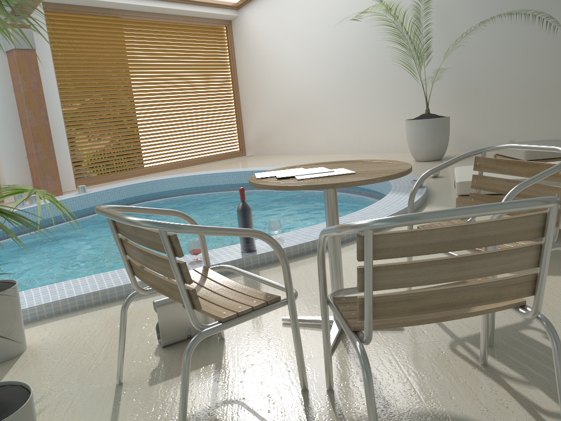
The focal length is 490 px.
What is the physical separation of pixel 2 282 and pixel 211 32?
30.7ft

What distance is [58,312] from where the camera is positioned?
272 centimetres

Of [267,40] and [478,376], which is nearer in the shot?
[478,376]

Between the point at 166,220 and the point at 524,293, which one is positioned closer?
the point at 524,293

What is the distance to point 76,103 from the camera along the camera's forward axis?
27.9ft

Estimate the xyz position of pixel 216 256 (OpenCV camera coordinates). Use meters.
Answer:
(-0.43, 0.31, 3.24)

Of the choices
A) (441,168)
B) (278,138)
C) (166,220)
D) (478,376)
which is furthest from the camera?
(278,138)

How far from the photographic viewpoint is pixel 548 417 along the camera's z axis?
1492 millimetres

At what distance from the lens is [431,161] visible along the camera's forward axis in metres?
7.33

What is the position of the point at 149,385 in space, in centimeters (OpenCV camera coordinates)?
(-51, 68, 190)

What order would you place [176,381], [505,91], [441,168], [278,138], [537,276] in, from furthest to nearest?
[278,138]
[505,91]
[441,168]
[176,381]
[537,276]

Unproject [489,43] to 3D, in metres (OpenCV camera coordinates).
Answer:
(3.22, -2.58, 7.49)

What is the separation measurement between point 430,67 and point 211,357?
736cm

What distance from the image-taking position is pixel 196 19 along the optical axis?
10.0 meters

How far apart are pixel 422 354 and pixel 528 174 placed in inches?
36.5

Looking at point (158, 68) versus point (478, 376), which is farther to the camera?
point (158, 68)

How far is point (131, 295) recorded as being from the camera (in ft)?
6.29

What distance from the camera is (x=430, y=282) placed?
129cm

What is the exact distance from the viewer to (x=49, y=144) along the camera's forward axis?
290 inches

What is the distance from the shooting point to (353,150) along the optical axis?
9.47 meters

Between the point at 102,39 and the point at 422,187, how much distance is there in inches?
260

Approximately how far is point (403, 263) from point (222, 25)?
10332 mm

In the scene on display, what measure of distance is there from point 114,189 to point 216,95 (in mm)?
4378
